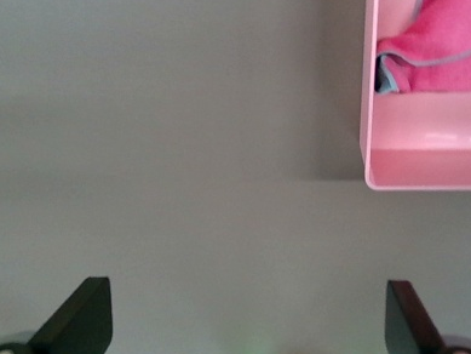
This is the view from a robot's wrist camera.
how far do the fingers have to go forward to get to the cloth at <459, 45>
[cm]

about 36.7 cm

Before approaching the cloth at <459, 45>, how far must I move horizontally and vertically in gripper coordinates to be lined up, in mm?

right 209 mm; up 101 mm

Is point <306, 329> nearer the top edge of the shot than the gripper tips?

no

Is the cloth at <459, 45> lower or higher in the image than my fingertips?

higher

